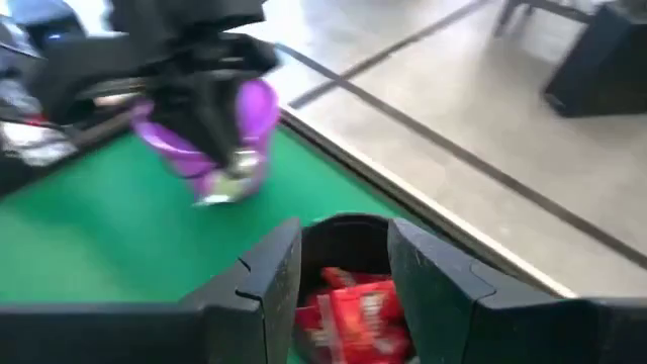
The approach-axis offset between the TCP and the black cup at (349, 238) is 21.1 centimetres.
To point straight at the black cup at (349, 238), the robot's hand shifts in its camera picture down.
